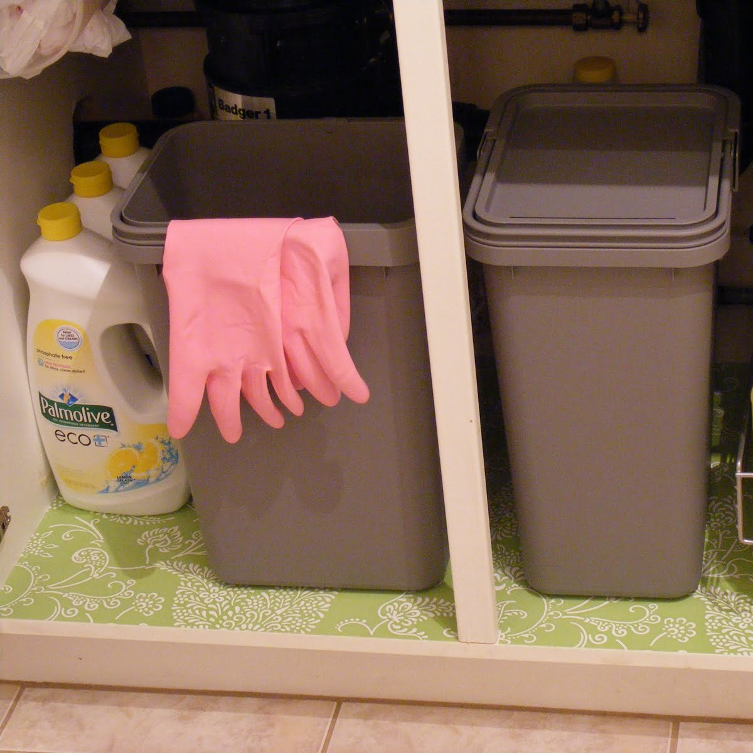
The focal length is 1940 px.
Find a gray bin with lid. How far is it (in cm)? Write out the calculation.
Position in the image: (605, 322)
Edges: (600, 90), (608, 595)
Size in the image = √((608 - 600)² + (595 - 90)²) = 505 px
Physical size ≈ 40.2 cm
Depth = focal length × physical size / size in the image = 1940 × 40.2 / 505 = 154.4 cm
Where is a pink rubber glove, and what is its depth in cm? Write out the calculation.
Position in the image: (226, 321)
Edges: (222, 221), (228, 440)
Size in the image = √((228 - 222)² + (440 - 221)²) = 219 px
Physical size ≈ 16.9 cm
Depth = focal length × physical size / size in the image = 1940 × 16.9 / 219 = 149.7 cm
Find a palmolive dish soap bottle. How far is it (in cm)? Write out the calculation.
Position in the image: (96, 374)
Edges: (54, 205), (133, 512)
Size in the image = √((133 - 54)² + (512 - 205)²) = 317 px
Physical size ≈ 28.2 cm
Depth = focal length × physical size / size in the image = 1940 × 28.2 / 317 = 172.6 cm
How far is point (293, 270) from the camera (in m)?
1.481
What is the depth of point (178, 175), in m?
1.648
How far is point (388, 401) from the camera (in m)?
1.569
